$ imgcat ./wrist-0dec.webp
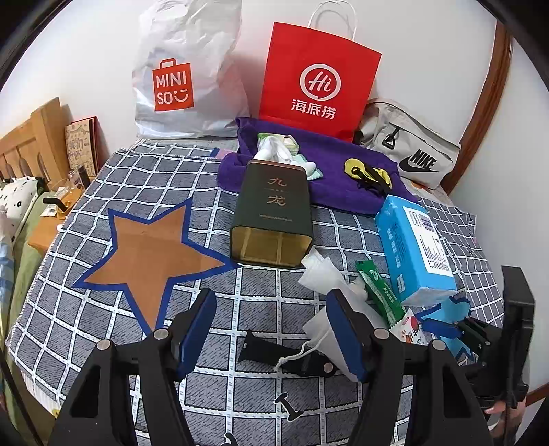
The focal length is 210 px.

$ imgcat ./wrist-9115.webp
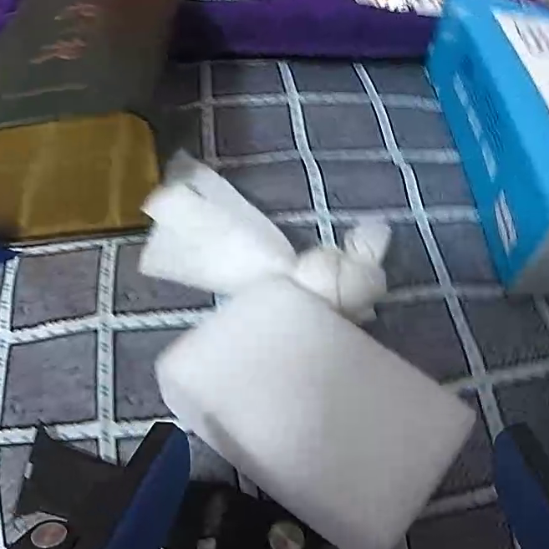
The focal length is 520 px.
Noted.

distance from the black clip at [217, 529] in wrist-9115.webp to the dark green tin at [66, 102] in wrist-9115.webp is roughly 138 mm
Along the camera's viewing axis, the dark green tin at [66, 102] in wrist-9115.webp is 136 mm out.
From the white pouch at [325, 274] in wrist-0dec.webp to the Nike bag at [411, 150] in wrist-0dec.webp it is 433 mm.
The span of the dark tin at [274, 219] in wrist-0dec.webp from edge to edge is 75 mm.
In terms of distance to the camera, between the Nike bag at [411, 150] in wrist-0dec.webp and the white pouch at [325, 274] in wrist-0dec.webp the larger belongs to the Nike bag.
